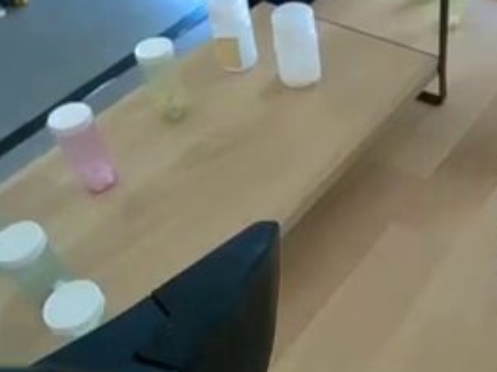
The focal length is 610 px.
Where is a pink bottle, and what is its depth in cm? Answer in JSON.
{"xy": [72, 119], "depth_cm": 38.3}
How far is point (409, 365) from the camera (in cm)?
36.0
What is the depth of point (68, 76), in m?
2.113
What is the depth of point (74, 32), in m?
2.319
